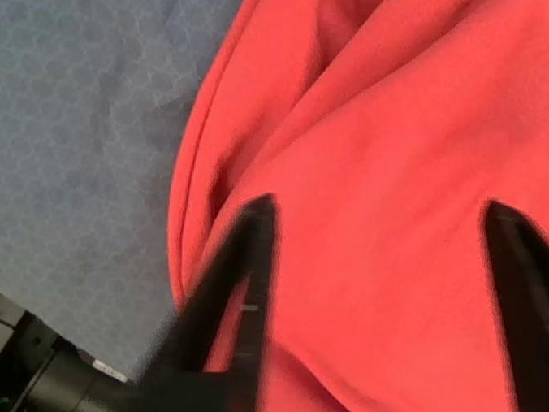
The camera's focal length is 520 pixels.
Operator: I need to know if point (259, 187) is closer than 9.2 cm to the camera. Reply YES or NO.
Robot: NO
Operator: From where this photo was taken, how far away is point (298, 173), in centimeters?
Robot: Around 16.5 cm
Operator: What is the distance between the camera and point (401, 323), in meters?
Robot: Around 0.183 m
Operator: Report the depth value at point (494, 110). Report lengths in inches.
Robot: Around 6.3 in
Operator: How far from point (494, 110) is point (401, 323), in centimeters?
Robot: Around 8.0 cm
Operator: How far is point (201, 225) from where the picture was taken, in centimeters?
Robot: Around 18.5 cm
